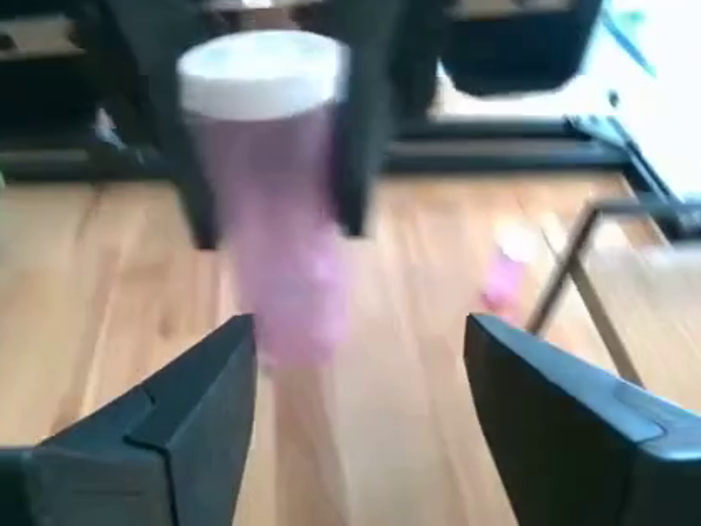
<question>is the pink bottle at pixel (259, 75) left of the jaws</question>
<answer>Yes.</answer>
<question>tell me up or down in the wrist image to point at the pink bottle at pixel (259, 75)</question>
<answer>Up.</answer>
